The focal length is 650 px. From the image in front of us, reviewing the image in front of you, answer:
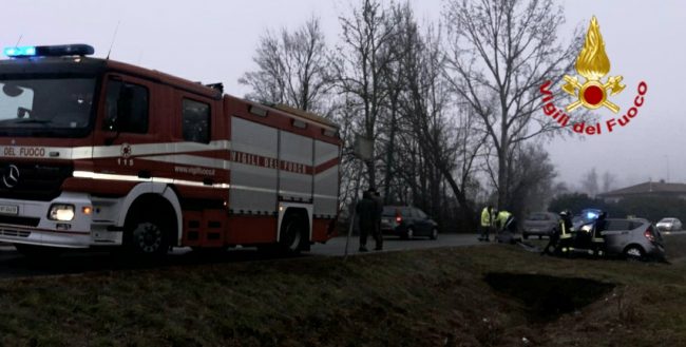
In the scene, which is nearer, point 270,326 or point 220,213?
point 270,326

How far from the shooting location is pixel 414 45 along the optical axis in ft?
135

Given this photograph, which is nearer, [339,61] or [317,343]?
[317,343]

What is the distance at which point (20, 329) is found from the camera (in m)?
6.05

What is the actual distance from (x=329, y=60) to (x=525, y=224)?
1535cm

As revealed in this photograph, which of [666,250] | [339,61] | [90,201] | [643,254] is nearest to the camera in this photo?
[90,201]

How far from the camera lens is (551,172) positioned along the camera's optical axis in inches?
2906

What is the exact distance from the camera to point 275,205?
12305 millimetres

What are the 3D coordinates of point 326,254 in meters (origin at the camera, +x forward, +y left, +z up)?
(15.20, 0.38, -1.89)

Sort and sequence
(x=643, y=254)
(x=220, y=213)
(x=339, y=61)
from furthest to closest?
(x=339, y=61), (x=643, y=254), (x=220, y=213)

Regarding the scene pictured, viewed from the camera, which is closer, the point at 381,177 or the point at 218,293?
the point at 218,293

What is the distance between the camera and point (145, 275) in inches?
339

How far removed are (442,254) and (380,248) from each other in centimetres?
166

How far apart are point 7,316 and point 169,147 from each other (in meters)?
3.83

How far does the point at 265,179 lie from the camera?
1197 cm

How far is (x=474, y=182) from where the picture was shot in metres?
48.3

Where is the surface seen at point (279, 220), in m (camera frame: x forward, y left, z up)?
(12.43, 1.21, -0.90)

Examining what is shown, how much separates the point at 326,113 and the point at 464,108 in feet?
35.6

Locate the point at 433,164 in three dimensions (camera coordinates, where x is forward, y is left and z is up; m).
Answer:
(43.44, -5.99, 0.63)

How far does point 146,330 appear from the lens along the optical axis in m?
7.00

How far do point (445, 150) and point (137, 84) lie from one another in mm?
36671

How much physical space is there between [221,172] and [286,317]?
9.45ft

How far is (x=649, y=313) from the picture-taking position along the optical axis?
10.6 m
